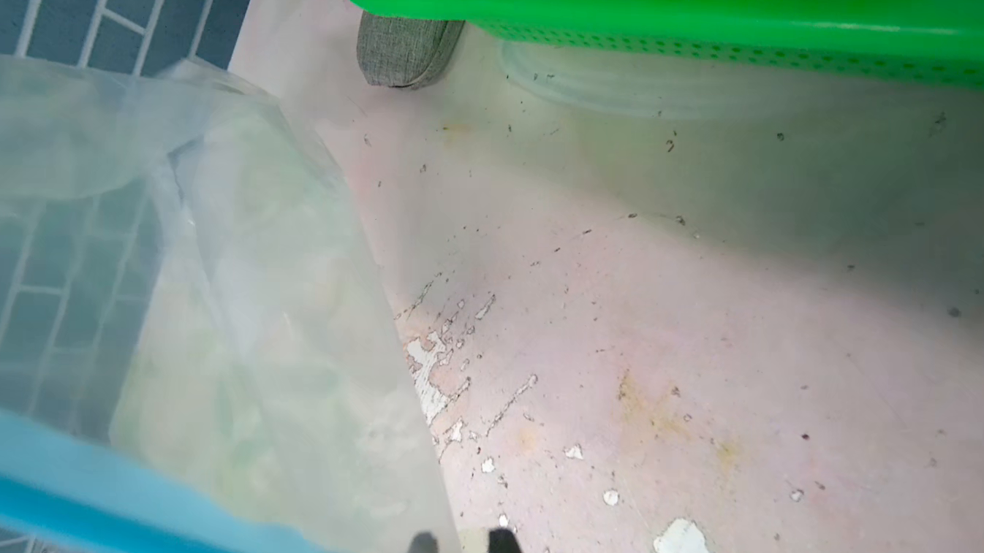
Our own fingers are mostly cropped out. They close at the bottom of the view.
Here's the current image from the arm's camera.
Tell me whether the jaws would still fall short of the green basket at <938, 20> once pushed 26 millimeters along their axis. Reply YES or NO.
YES

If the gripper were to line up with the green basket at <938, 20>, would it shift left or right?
Right

